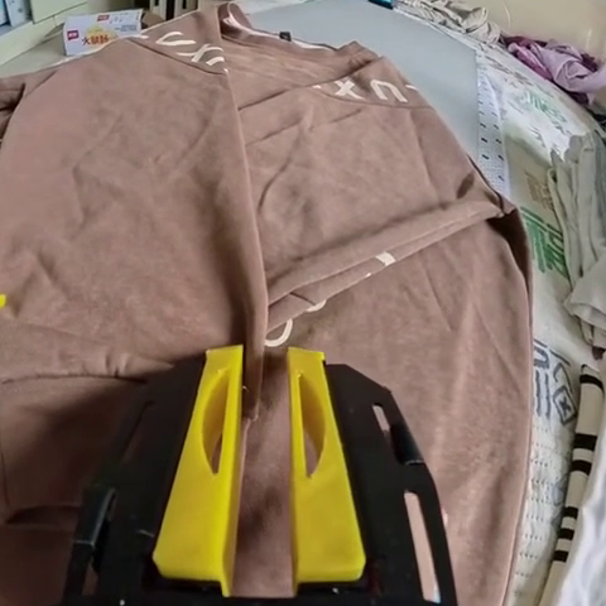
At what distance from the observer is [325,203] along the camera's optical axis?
28.4 centimetres

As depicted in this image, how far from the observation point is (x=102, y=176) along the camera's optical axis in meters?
0.236

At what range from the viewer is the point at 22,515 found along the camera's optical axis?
107mm

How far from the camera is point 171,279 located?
0.199 meters

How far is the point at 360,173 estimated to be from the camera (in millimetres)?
327

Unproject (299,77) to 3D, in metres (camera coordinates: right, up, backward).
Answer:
(0.003, 0.303, -0.433)

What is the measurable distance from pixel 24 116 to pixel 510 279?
482mm

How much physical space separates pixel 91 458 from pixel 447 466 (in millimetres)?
204

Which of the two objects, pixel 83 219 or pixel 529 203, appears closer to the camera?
pixel 83 219

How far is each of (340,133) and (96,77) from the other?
11.47 inches

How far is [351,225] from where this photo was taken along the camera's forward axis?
0.277 m

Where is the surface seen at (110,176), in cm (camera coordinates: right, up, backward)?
(-14.2, 10.1, -23.8)

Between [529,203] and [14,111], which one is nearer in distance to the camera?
[14,111]

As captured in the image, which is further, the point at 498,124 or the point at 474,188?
the point at 498,124

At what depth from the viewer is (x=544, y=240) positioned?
411mm

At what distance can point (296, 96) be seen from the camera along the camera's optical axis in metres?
0.381

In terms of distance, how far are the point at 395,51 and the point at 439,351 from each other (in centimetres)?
74.3

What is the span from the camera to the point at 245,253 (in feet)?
0.723

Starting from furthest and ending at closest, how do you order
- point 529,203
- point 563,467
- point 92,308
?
point 529,203 > point 563,467 > point 92,308

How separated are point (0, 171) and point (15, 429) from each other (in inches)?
7.93

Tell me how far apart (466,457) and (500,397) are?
0.205ft

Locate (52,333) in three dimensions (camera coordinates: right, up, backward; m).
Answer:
(-0.118, -0.011, -0.141)

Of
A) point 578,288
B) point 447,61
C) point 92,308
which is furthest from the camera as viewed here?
point 447,61
